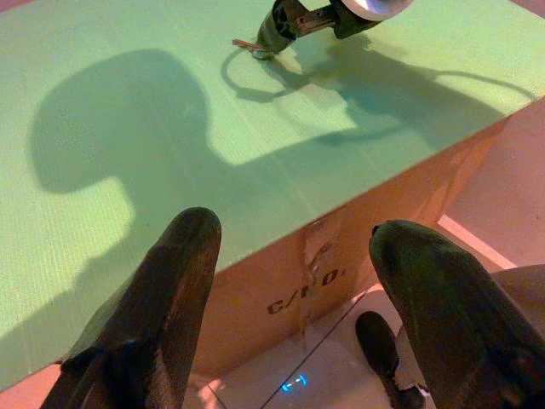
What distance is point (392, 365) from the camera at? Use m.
0.623 meters
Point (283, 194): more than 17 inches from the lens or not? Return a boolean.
false
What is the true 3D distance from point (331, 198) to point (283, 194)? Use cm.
3.6 centimeters
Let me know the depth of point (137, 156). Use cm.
26.9 centimeters
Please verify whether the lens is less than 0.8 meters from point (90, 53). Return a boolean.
true
